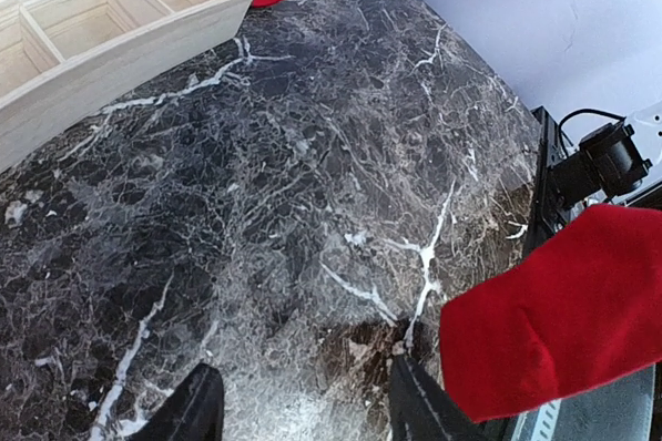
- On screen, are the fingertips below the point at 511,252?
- Yes.
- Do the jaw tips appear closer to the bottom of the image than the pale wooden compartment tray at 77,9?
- Yes.
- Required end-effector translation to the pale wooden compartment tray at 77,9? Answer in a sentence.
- The arm brings its fingertips to the pale wooden compartment tray at 77,9 by translating the gripper 16.3 cm left, 10.5 cm up and 19.6 cm forward.
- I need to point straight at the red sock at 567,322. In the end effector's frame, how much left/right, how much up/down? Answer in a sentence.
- To center the red sock at 567,322 on the tool axis, the gripper moves 11.7 cm right and 2.7 cm down.
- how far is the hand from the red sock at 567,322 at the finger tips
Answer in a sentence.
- The Euclidean distance from the gripper fingertips to the red sock at 567,322 is 12.4 cm.
